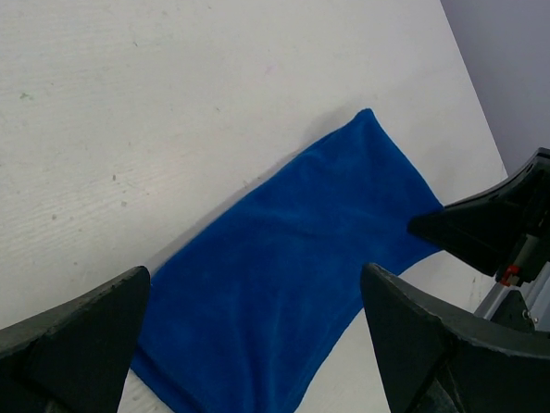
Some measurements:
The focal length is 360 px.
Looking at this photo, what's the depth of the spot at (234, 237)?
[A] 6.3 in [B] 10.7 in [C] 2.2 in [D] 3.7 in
B
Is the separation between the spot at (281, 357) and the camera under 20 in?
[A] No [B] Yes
B
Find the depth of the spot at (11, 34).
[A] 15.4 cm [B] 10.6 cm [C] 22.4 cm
C
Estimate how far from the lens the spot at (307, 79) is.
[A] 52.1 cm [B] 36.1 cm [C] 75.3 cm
B
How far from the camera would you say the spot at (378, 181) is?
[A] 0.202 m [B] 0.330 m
B
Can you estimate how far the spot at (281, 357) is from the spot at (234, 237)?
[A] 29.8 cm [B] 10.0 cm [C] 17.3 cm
B
